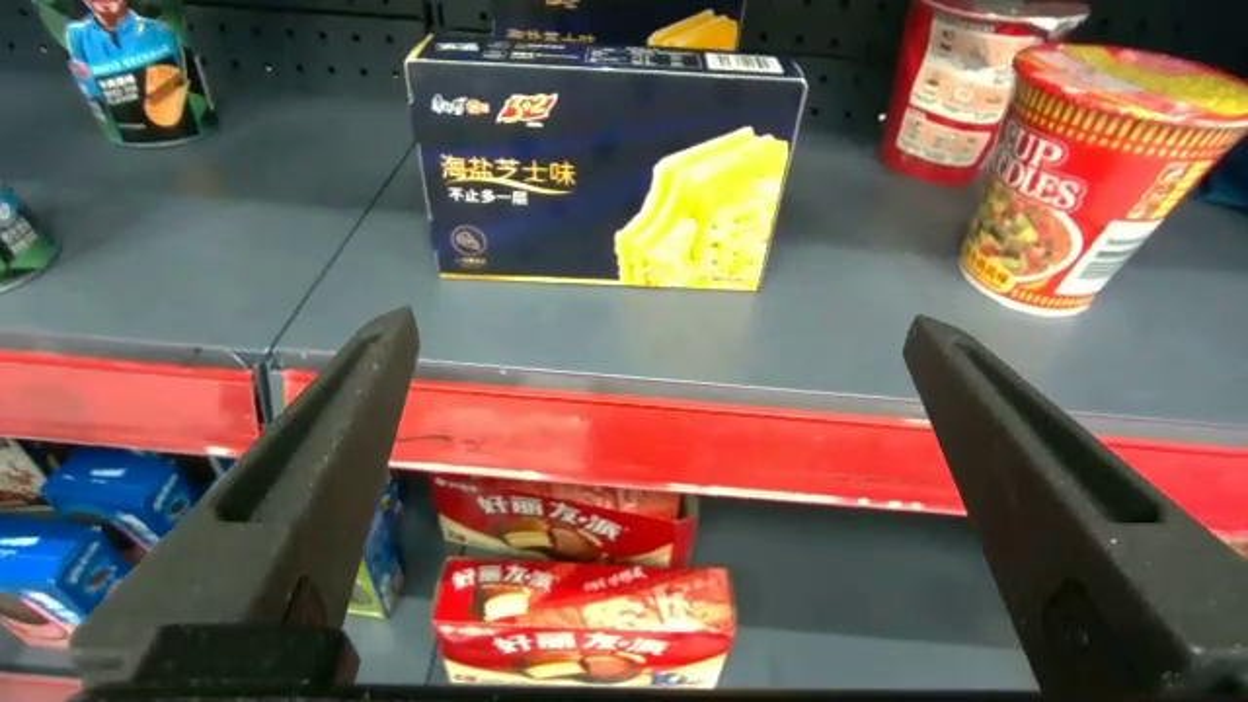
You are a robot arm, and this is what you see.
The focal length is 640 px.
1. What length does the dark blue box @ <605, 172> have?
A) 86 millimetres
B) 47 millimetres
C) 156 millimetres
C)
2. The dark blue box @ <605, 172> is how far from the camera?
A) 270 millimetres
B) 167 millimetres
A)
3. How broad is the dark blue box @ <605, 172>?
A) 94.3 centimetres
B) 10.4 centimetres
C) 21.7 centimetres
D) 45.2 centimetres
B)
